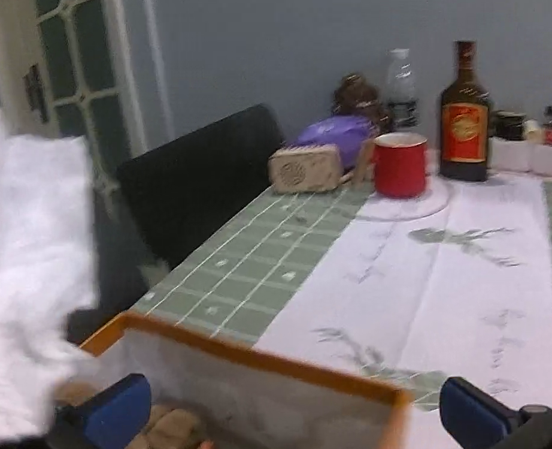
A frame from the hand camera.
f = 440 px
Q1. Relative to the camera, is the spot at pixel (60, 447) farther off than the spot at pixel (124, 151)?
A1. No

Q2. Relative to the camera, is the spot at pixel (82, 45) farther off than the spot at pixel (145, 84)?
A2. Yes

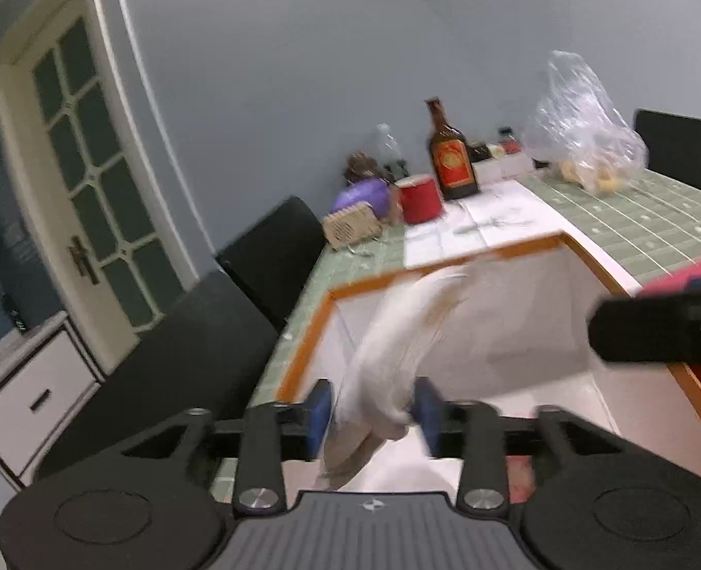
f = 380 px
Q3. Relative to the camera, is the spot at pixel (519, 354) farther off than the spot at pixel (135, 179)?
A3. No

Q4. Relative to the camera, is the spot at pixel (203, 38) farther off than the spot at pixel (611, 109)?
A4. Yes

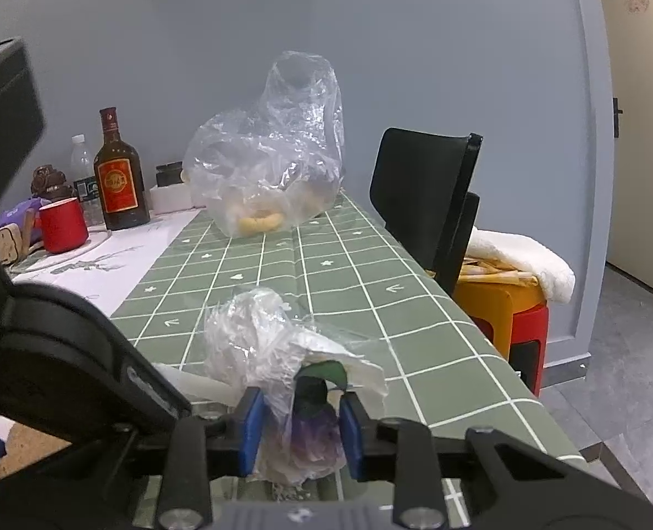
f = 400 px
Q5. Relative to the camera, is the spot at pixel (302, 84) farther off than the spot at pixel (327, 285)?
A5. Yes

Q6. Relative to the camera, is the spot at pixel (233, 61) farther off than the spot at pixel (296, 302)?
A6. Yes

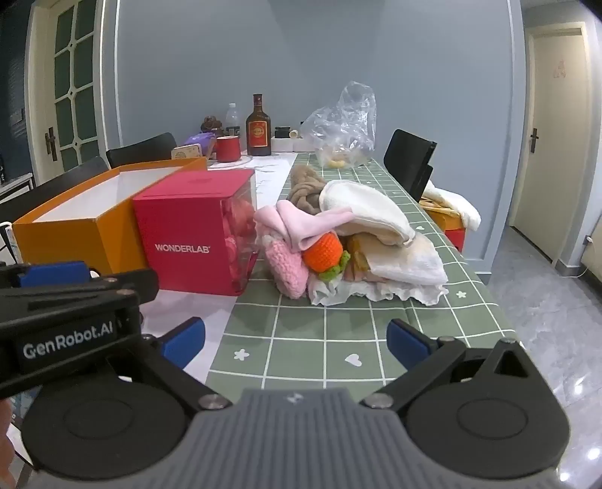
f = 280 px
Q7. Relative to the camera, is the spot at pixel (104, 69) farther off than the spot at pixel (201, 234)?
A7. Yes

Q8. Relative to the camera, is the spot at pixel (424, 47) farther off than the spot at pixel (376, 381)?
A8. Yes

